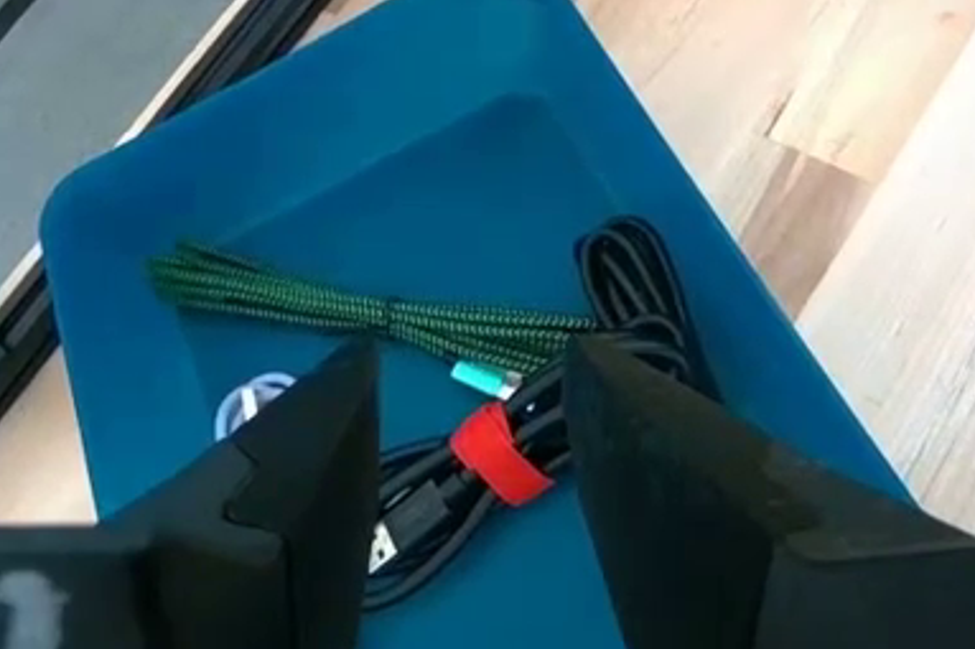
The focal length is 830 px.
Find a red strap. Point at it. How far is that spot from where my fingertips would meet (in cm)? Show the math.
Where the fingertips would meet: at (481, 376), depth ≈ 11.0 cm
Red strap: at (482, 441), depth ≈ 23.4 cm
Ahead = object depth - fingertip depth = 23.4 - 11.0 = 12.4 cm
Right of the fingertips ≈ 1.2 cm
Down from the fingertips ≈ 4.0 cm
Total distance = √(ahead² + right² + down²) = √(12.4² + 1.2² + 4.0²) = 13.1 cm
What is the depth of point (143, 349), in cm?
29.0
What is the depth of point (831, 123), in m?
0.277
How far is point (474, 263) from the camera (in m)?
0.295
